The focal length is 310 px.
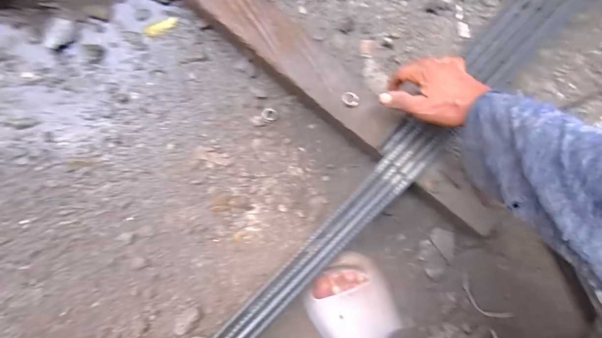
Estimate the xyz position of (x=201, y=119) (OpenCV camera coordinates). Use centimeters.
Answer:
(-15.9, -7.9, 50.0)

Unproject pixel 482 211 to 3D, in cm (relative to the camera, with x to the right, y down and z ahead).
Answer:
(28.4, 6.7, 48.9)

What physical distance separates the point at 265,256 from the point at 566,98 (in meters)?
0.62

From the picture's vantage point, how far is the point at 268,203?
0.49 meters

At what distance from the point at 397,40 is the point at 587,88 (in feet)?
1.24

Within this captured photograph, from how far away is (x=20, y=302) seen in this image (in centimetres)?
45.0

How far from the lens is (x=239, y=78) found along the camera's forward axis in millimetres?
509

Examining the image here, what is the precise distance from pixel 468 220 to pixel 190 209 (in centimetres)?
43.3

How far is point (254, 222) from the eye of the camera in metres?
0.49

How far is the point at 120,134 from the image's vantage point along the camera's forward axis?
48.3 cm

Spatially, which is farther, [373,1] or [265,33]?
[373,1]

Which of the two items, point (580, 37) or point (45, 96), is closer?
point (45, 96)

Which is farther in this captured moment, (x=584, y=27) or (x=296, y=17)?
(x=584, y=27)

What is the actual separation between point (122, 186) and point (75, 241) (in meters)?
0.10

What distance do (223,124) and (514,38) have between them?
0.49 meters

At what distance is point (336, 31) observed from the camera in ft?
1.76

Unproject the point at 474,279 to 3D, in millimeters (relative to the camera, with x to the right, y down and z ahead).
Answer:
(288, 184, 519)

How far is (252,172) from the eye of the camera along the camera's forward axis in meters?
0.49

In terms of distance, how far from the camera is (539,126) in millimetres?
320

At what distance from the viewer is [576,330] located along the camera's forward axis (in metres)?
0.54

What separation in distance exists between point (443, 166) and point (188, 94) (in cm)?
41.4
